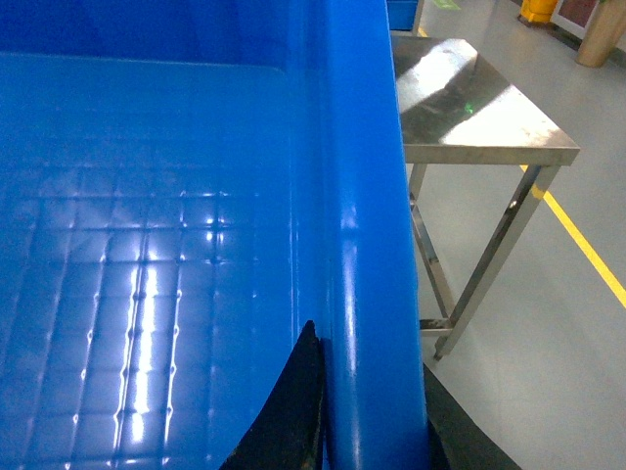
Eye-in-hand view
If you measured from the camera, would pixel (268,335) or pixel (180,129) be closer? pixel (268,335)
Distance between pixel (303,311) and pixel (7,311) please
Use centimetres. 16.3
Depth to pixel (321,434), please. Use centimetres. 6.7
